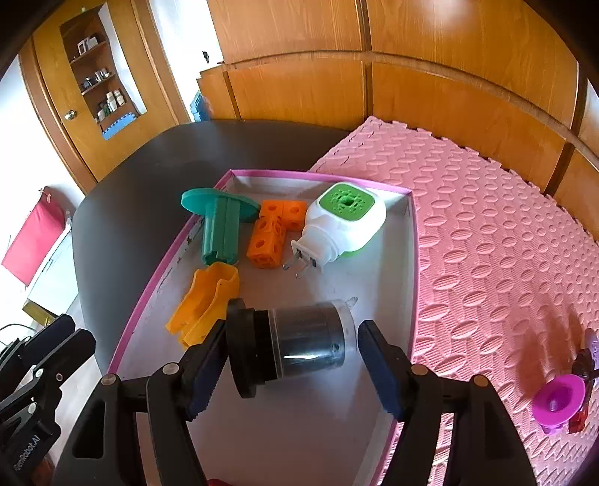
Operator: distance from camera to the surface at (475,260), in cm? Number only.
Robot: 17
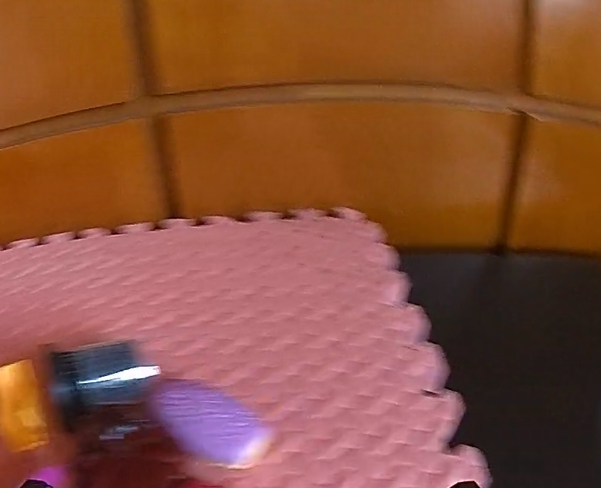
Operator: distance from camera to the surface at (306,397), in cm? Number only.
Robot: 29
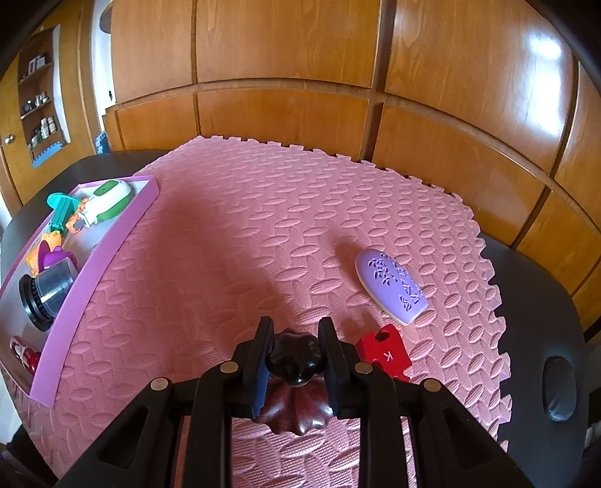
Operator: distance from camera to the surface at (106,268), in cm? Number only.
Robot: 19
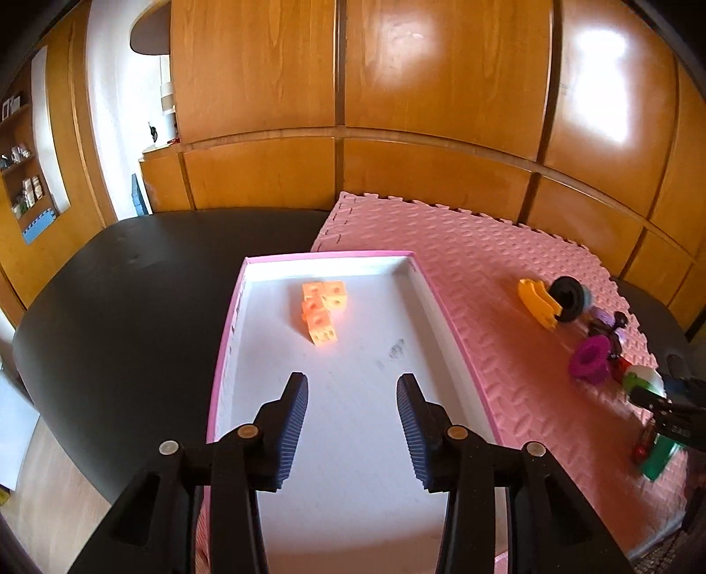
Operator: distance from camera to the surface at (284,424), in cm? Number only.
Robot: 8
